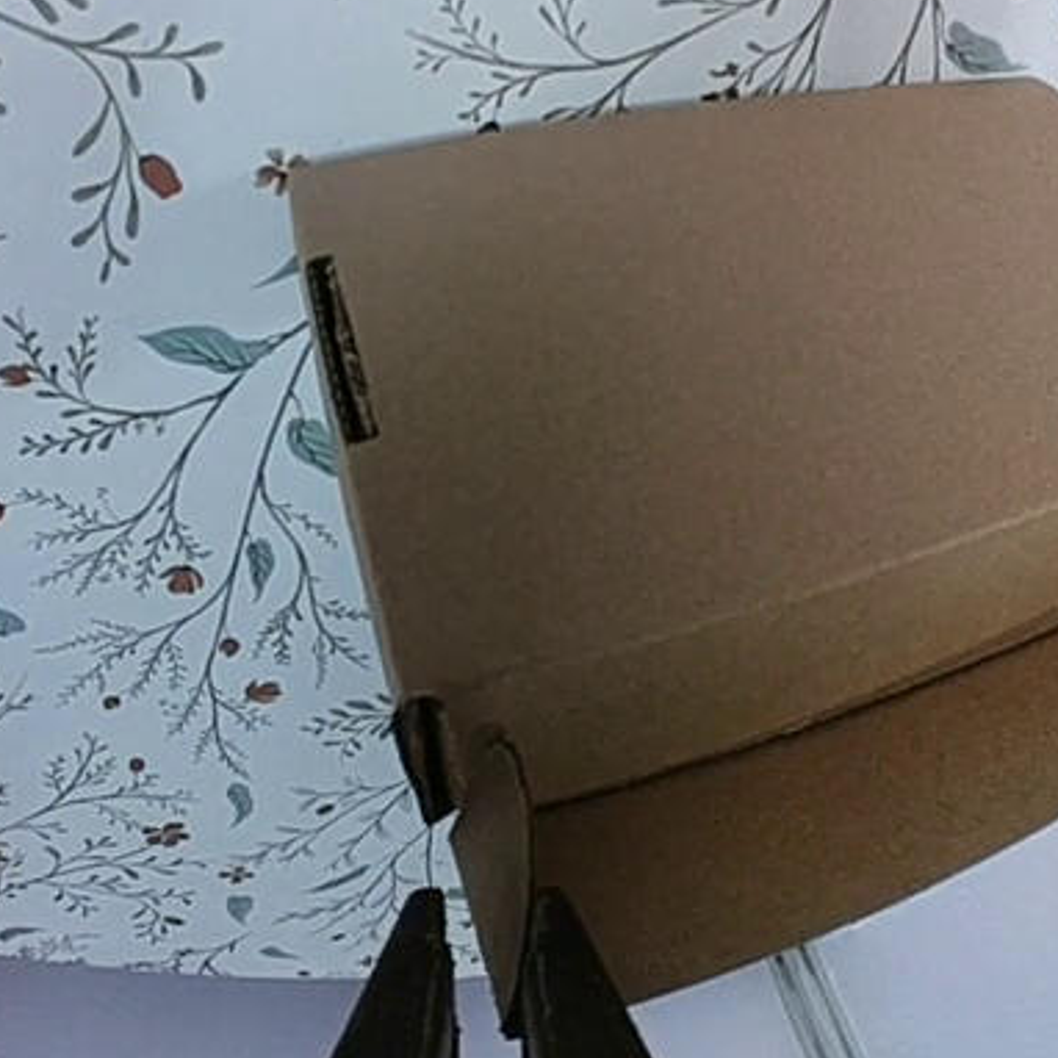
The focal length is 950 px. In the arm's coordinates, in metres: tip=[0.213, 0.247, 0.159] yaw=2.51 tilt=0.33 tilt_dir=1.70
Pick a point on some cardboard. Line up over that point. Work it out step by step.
Cardboard: at (757, 416)
Going straight down, the gripper lands at: (462, 840)
Offset right in the picture ~ 0.052 m
Offset up in the picture ~ 0.021 m
Picture right, in the arm's axes = (cos(yaw), sin(yaw)) = (cos(2.51), sin(2.51)) = (-0.807, 0.590)
Picture up, in the arm's axes = (-sin(yaw), cos(yaw)) = (-0.590, -0.807)
Move = offset right * picture right + offset up * picture up = 0.052 * (-0.807, 0.590) + 0.021 * (-0.590, -0.807) = (-0.054, 0.014) m
New position = tip + move = (0.213, 0.247) + (-0.054, 0.014) = (0.159, 0.261) m
Distance to move = sqrt((-0.054)**2 + 0.014**2) = 0.056 m
Lined up already (within 0.02 m)? 0.056 >= 0.02, so no
